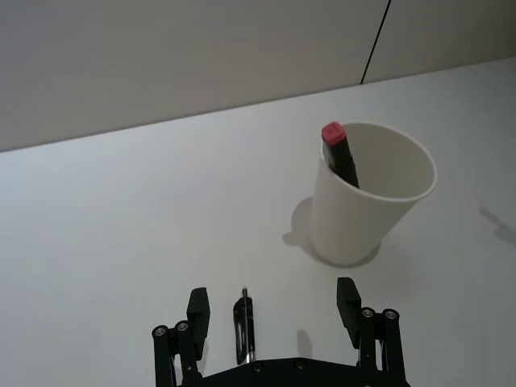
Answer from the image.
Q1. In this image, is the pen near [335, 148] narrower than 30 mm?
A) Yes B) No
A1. A

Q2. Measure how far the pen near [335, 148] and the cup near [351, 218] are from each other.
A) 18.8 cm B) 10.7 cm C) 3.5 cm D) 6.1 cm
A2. D

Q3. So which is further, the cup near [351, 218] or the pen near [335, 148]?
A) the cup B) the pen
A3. A

